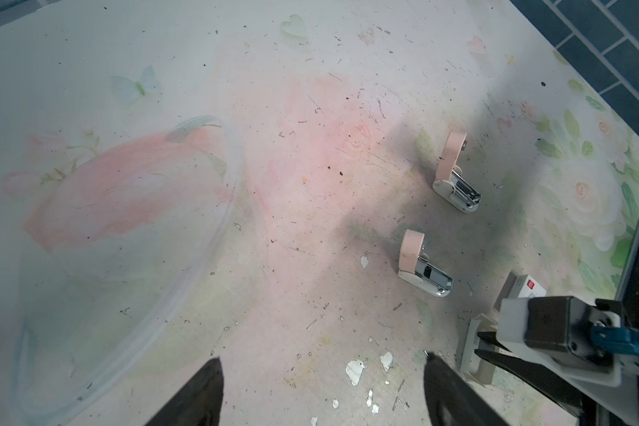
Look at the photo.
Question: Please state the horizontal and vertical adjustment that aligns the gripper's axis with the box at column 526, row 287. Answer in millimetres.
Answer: Right by 248 millimeters / down by 113 millimeters

